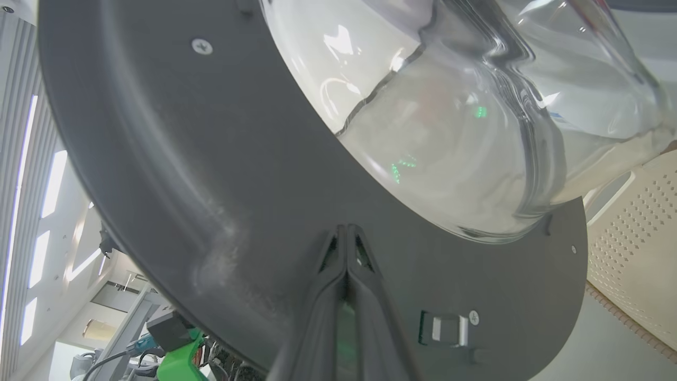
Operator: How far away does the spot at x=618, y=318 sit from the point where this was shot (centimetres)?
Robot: About 40.0cm
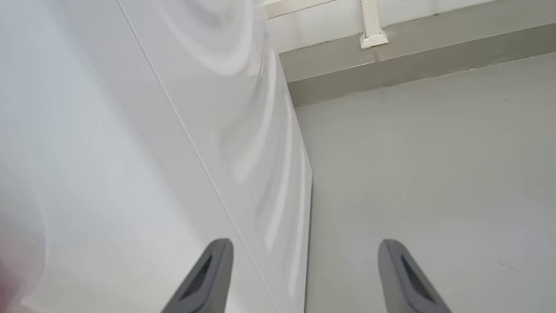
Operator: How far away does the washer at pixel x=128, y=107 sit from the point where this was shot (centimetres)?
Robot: About 21.9cm
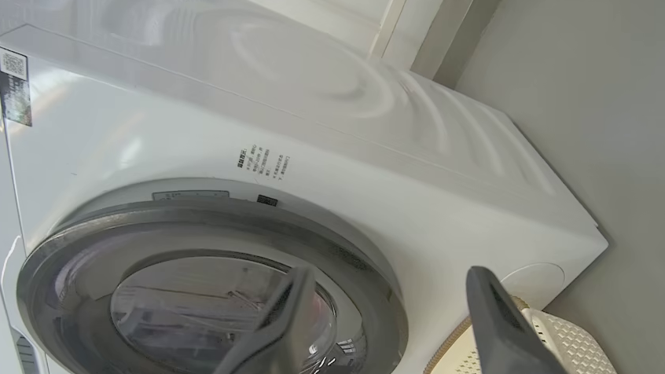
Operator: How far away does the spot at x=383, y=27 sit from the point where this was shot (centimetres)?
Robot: About 117.4cm
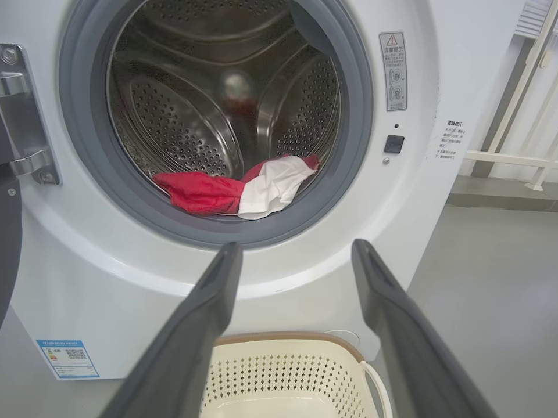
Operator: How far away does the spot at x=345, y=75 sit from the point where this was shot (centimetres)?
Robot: About 30.1cm
